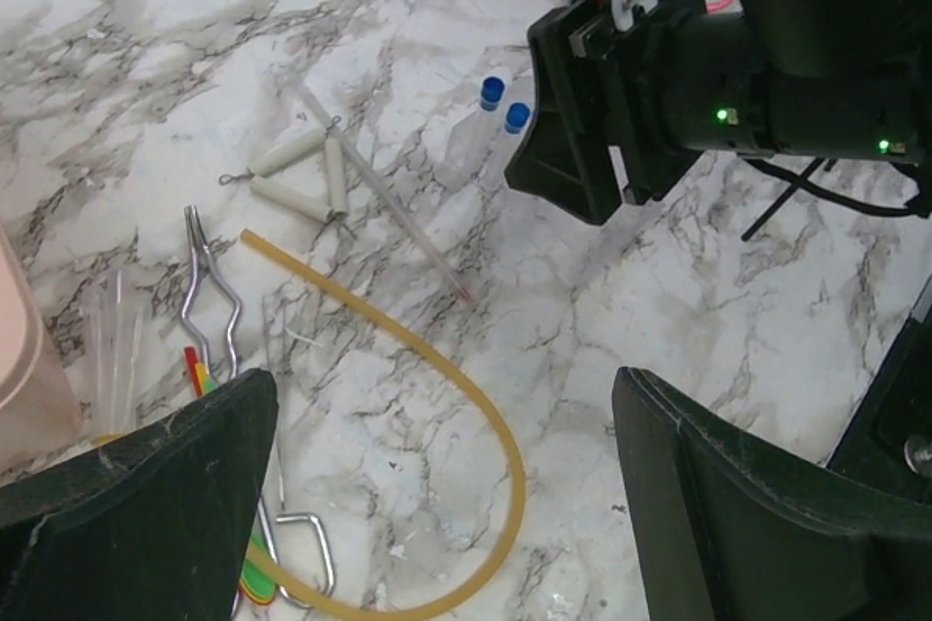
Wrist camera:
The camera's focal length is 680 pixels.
With y pointing up, when moving the mouse from the blue cap at pixel (490, 94) to the amber rubber tube at pixel (384, 618), is the vertical offset positive or negative?
Answer:
Negative.
I want to add a text label beside the amber rubber tube at pixel (384, 618) on its side away from the gripper. Should it go to the right or left of the amber rubber tube at pixel (384, 618)?
Answer:
Left.
To approach the amber rubber tube at pixel (384, 618) from its side facing away from the gripper, should you come in from the left or right, in the camera's view?
Answer:
Left.
